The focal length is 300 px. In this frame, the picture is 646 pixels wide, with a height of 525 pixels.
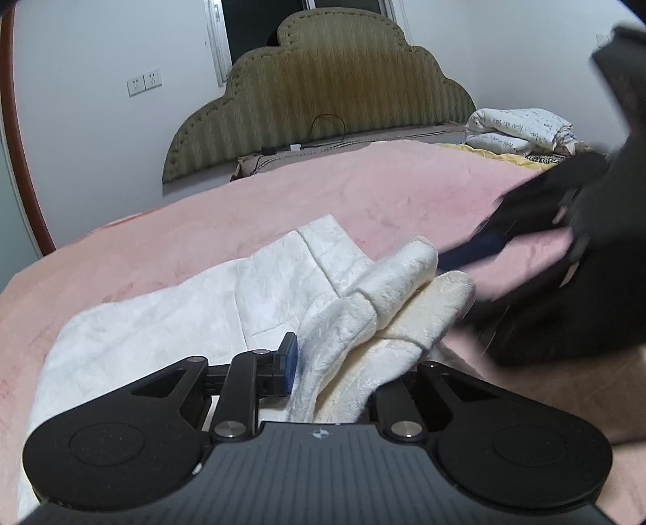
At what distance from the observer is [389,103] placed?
142.2cm

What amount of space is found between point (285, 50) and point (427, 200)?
4.074 ft

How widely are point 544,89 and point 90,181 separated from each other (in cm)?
247.7

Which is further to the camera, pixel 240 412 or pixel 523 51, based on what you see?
pixel 523 51

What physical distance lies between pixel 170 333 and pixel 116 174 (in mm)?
1348

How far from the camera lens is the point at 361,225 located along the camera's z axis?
0.336 meters

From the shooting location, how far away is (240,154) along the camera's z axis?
4.173 feet

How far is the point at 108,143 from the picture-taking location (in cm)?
102.2

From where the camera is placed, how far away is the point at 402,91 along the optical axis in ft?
4.652

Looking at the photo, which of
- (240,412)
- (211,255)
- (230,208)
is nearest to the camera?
(240,412)

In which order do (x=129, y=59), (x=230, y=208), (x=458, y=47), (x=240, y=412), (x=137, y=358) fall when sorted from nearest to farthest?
(x=240, y=412)
(x=137, y=358)
(x=230, y=208)
(x=129, y=59)
(x=458, y=47)

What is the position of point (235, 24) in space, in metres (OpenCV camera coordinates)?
(-0.410, -1.198, 1.065)

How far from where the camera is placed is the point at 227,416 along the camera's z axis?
6.7 cm

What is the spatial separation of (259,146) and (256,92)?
0.264 meters

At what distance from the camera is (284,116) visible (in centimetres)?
127.3

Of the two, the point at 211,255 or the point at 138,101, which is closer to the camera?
the point at 211,255

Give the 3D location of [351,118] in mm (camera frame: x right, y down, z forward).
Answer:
(163, -764, 1380)

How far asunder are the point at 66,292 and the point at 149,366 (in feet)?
0.995

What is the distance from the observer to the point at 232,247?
34.3cm

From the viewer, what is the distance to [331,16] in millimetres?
1122

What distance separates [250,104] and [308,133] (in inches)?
12.50

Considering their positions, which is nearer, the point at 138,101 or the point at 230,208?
the point at 230,208

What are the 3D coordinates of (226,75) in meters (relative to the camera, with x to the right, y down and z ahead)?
(-0.432, -0.903, 1.144)
